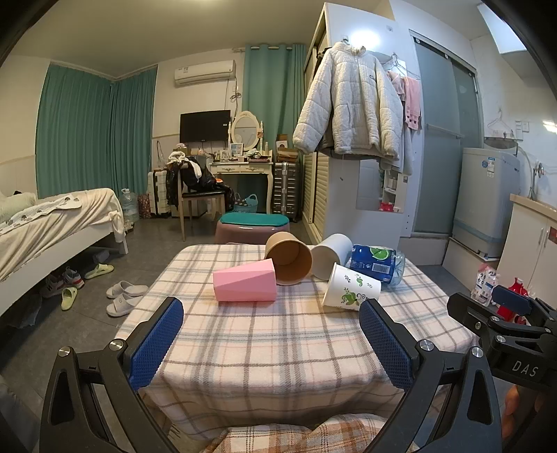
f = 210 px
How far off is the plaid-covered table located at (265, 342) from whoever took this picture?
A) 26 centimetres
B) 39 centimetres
A)
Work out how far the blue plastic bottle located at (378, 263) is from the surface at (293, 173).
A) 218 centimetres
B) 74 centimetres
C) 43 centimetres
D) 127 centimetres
A)
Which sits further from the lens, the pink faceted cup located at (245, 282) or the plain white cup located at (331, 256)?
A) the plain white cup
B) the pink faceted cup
A)
